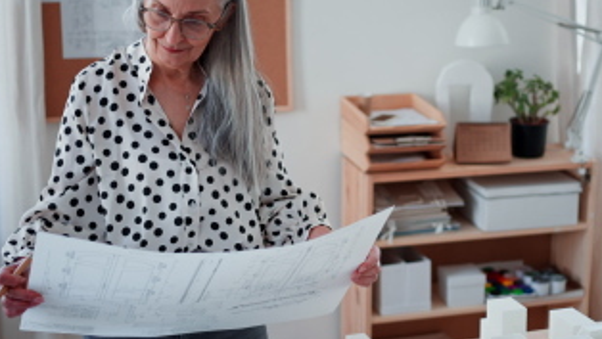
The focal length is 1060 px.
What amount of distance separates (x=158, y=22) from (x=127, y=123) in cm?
20

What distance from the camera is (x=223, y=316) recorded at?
1889 millimetres

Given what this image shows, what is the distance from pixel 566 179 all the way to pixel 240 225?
1751 millimetres

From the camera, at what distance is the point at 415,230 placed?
11.2 ft

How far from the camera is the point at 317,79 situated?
3580 millimetres

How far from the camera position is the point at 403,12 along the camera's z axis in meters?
3.60

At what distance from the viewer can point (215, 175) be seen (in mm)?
2050

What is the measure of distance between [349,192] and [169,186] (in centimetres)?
158

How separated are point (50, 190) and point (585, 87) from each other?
2221 millimetres

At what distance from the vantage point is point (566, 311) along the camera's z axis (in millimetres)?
2170

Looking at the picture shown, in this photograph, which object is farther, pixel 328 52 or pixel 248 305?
pixel 328 52

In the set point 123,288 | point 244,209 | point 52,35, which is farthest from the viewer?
point 52,35

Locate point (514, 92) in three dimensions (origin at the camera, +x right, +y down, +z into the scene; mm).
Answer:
(706, -253, 3482)

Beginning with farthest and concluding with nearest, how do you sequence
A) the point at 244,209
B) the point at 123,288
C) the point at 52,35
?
the point at 52,35 > the point at 244,209 > the point at 123,288

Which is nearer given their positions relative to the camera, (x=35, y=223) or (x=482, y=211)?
(x=35, y=223)

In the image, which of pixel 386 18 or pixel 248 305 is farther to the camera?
pixel 386 18

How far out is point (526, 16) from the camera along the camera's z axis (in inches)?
146

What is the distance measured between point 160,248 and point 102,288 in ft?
0.84

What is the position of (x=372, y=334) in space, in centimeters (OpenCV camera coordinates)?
(24, 56, 358)

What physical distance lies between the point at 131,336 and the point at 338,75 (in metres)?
1.83

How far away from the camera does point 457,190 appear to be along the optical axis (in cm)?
364

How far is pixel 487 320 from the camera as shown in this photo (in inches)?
83.9

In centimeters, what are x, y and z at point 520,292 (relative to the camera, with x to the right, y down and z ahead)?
(74, 41, 354)
